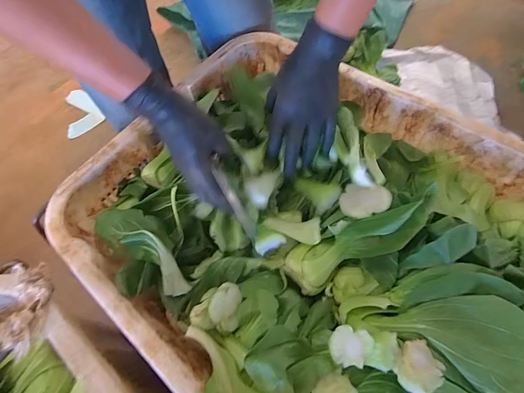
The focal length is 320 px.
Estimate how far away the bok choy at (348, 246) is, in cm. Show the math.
Opposite edges: (289, 276), (432, 200)
Actual size ≈ 19.1 cm
Size in pixels = sqrt((432 - 289)^2 + (276 - 200)^2) = 162 px
Depth = focal length * actual size / size in pixels = 320 * 19.1 / 162 = 37.7 cm
